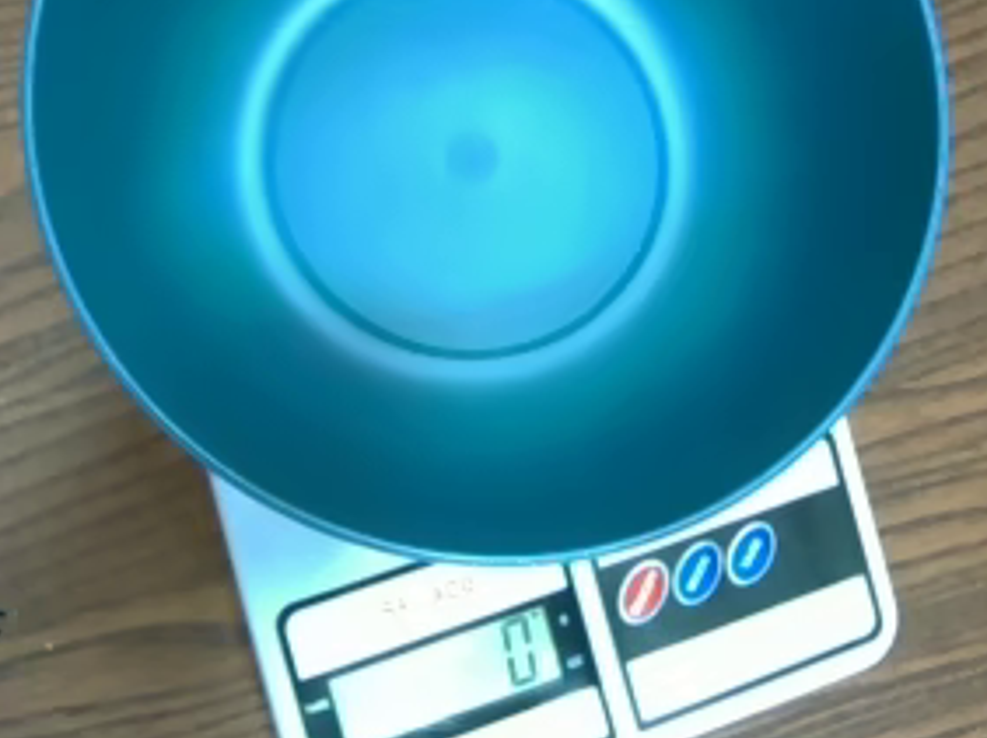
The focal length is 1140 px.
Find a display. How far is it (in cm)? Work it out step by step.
Location: (495, 662)
Edge pixels: (342, 716), (552, 638)
Size in the image = sqrt((552 - 342)**2 + (716 - 638)**2) = 224 px
Actual size ~ 5.1 cm
Distance = focal length * actual size / size in the image = 1140 * 5.1 / 224 = 26.0 cm
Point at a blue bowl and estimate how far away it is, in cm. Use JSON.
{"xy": [484, 92], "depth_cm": 26.7}
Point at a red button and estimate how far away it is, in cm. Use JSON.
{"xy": [642, 599], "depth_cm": 27.2}
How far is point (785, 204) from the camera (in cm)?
24.8
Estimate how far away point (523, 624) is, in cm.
26.6
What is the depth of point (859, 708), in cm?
29.6
